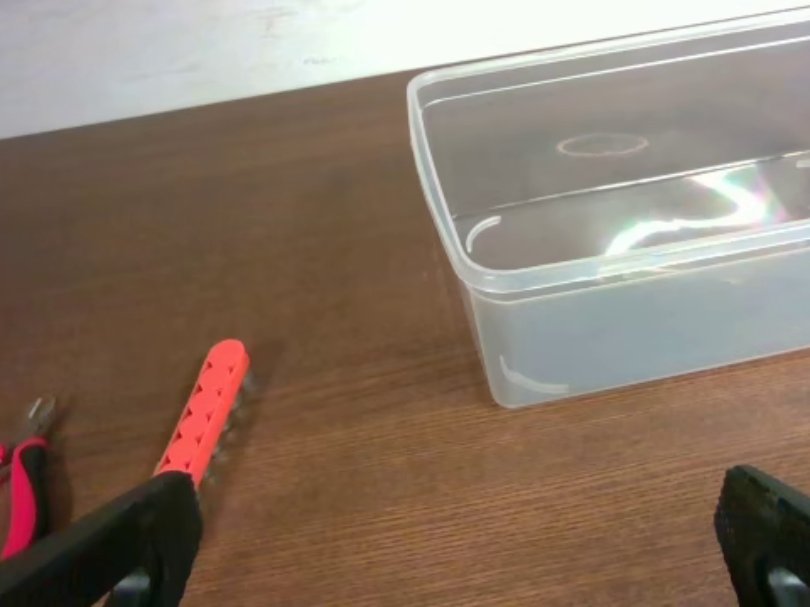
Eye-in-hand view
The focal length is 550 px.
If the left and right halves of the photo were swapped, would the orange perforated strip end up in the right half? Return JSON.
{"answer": "yes"}
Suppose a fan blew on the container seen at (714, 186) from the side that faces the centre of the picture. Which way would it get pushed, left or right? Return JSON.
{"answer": "right"}
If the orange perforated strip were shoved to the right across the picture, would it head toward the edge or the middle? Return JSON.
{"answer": "the middle"}
